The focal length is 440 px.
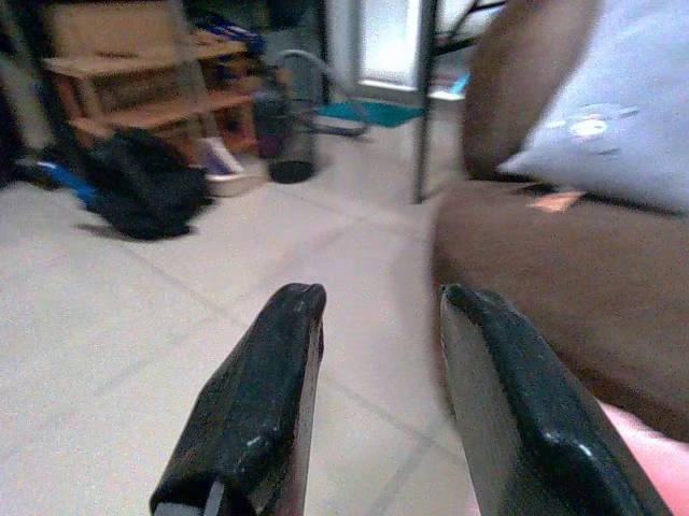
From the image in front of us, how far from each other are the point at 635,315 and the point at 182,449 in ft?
1.743

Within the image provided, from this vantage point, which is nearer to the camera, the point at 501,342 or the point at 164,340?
the point at 501,342

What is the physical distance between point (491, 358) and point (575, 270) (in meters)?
0.522

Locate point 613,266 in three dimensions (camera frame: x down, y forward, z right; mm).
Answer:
(6, 521, 315)

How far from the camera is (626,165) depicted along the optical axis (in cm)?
57.6

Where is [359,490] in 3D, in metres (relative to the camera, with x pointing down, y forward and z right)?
(0.380, 0.718, 0.014)

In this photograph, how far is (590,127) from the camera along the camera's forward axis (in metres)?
0.594

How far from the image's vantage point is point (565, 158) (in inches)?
24.08

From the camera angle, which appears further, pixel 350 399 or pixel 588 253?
pixel 350 399

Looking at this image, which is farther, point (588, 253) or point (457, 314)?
point (588, 253)

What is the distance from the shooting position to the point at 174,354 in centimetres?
95.2

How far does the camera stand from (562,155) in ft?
2.013

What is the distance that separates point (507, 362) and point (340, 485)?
75.2 cm

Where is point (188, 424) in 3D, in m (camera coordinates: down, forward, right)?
(0.023, 0.062, -0.023)

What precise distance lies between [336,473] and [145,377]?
0.448 metres

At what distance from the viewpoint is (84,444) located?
2.587 feet

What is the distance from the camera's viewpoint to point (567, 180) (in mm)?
627

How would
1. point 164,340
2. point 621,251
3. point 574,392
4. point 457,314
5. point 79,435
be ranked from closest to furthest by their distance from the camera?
point 574,392
point 457,314
point 621,251
point 79,435
point 164,340

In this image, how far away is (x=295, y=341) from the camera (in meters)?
0.071

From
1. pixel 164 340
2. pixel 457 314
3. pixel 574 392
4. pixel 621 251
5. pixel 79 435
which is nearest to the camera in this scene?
pixel 574 392

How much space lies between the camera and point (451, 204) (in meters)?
0.728

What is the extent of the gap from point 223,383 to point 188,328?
1024 millimetres

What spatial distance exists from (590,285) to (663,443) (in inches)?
6.84
